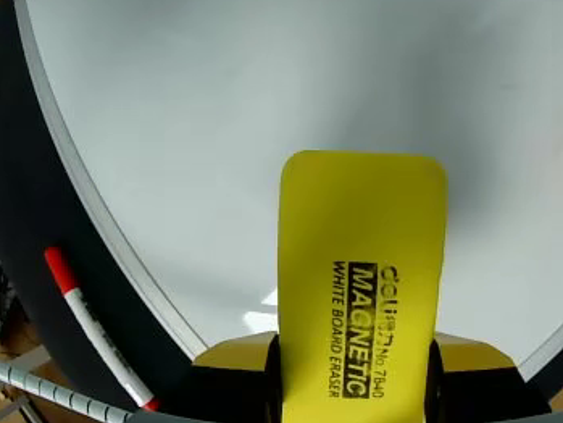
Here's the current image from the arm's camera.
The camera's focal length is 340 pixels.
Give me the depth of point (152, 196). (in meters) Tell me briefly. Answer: In camera coordinates, point (152, 196) has a depth of 0.203 meters.
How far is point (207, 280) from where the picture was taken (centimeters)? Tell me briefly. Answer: The distance from the camera to point (207, 280) is 19.9 centimeters.
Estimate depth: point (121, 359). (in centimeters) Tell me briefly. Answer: The distance from the camera to point (121, 359) is 22.0 centimeters.
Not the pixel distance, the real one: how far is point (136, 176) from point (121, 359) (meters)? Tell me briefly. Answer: The distance of point (136, 176) from point (121, 359) is about 0.134 meters.
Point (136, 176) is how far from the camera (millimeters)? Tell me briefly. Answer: Point (136, 176) lies at roughly 205 millimeters from the camera.
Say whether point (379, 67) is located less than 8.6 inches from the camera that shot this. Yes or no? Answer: Yes
